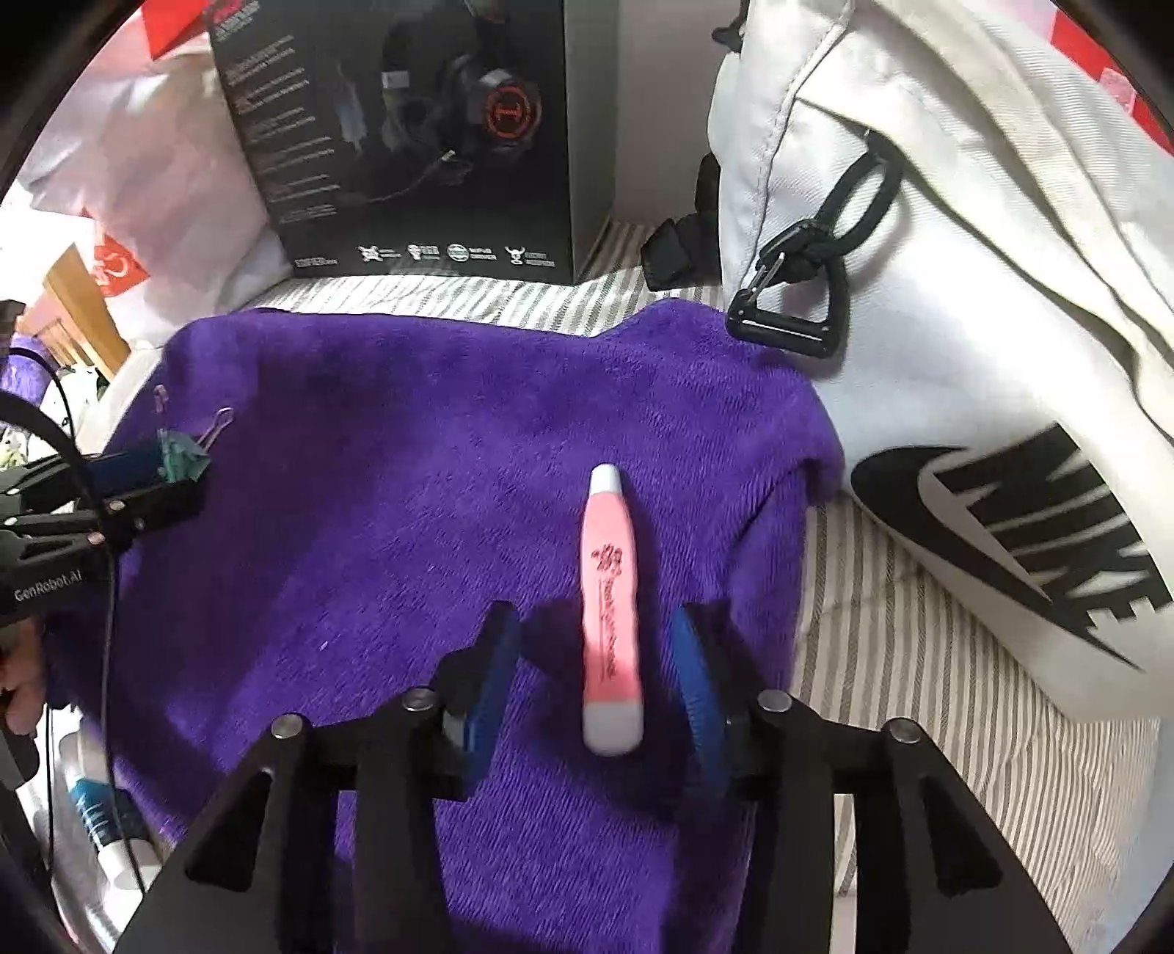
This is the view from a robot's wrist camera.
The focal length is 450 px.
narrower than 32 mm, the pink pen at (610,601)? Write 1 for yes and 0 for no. 1
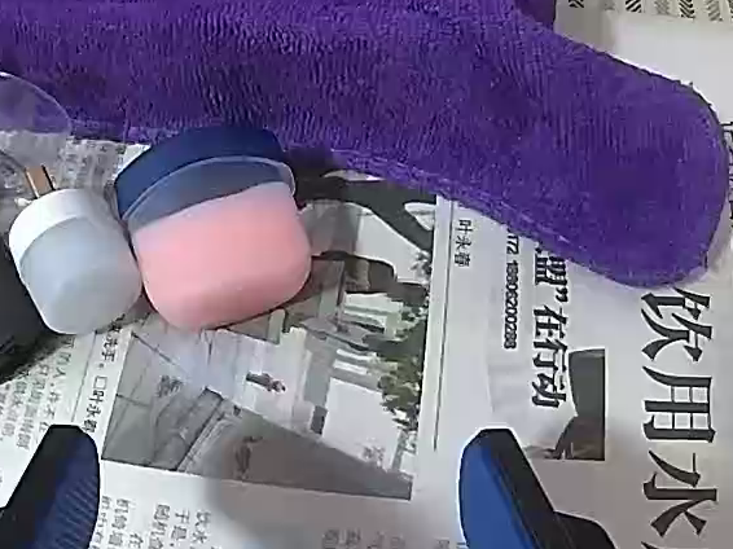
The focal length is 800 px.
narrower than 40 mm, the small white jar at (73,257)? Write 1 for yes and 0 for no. 1
